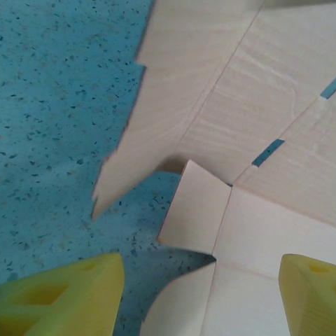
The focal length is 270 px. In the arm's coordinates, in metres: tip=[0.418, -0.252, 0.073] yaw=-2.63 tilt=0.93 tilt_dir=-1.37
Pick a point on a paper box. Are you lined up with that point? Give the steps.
Paper box: pixel (302, 126)
Spot straight below the gripper: (159, 272)
Gap right in the image: about 0.040 m
Gap up in the image: about 0.057 m
Image right, in the arm's axes = (cos(yaw), sin(yaw)) = (cos(-2.63), sin(-2.63)) = (-0.872, -0.490)
Image up, in the arm's axes = (-sin(yaw), cos(yaw)) = (0.490, -0.872)
Move = gap right * image right + gap up * image up = 0.040 * (-0.872, -0.490) + 0.057 * (0.490, -0.872) = (-0.007, -0.069) m
Goal = tip + move = (0.418, -0.252) + (-0.007, -0.069) = (0.411, -0.321) m
Length of the move = sqrt((-0.007)^2 + (-0.069)^2) = 0.069 m
Lined up (within 0.02 m)? 0.069 >= 0.02, so no
